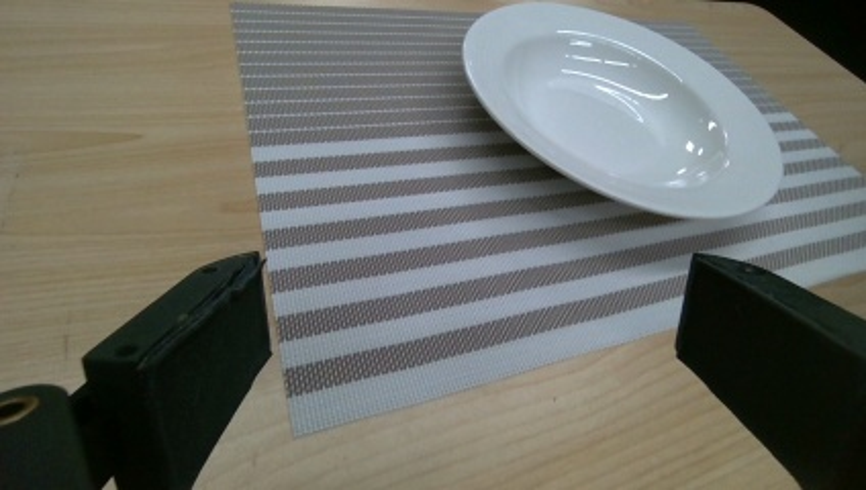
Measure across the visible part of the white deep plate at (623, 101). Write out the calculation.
True size ≈ 20.3 cm
Edge pixels: (469, 33), (777, 187)
Size in pixels = √((777 - 469)² + (187 - 33)²) = 344 px
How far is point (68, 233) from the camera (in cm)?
17.8
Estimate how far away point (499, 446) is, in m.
0.17
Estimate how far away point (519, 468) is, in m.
0.17
